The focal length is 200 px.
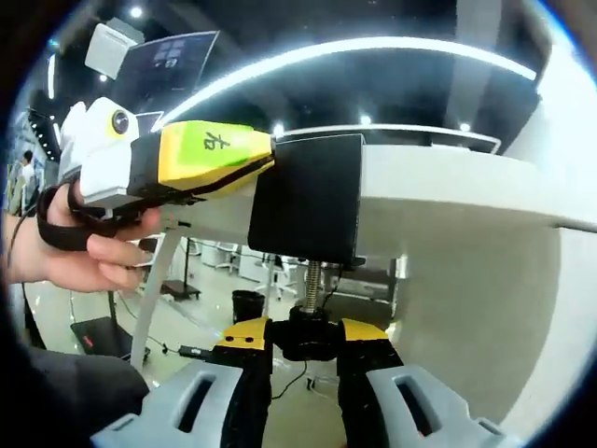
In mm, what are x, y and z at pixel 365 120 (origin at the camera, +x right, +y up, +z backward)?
(950, 1730, -2834)

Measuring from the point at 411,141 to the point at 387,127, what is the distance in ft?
2.005

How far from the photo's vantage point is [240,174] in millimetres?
81

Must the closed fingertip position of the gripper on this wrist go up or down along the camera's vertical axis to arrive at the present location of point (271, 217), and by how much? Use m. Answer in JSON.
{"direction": "up", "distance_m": 0.059}

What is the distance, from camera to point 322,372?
0.848 m

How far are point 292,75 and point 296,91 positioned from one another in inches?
13.08

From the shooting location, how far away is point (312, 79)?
7.194ft

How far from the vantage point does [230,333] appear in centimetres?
8.0

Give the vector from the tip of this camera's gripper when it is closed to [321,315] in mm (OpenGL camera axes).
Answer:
(-4, 10, 34)

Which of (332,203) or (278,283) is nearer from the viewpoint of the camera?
(332,203)

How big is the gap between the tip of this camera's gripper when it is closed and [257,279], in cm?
271.4

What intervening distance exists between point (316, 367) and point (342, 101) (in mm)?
3155

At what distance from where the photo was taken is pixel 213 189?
0.084m

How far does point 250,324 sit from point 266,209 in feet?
0.197

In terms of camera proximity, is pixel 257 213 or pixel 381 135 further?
pixel 381 135

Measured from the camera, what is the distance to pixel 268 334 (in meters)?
0.086

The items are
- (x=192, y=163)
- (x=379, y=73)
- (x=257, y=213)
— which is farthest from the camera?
(x=379, y=73)

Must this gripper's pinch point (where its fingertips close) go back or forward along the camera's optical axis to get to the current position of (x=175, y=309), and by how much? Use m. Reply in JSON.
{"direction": "forward", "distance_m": 1.114}

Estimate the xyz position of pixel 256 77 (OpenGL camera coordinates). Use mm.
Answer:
(-744, 2127, -2182)

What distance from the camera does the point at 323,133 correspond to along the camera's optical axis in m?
3.206

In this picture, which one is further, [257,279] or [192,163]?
[257,279]

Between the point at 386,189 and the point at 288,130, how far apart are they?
3779 mm

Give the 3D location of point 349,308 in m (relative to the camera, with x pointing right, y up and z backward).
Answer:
(0.214, -0.427, -0.937)

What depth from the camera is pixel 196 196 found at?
0.288ft

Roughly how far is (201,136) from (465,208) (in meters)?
0.107

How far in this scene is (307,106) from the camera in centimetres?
274.7

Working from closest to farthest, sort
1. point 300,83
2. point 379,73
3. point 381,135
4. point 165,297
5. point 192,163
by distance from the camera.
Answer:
point 192,163 → point 165,297 → point 379,73 → point 300,83 → point 381,135
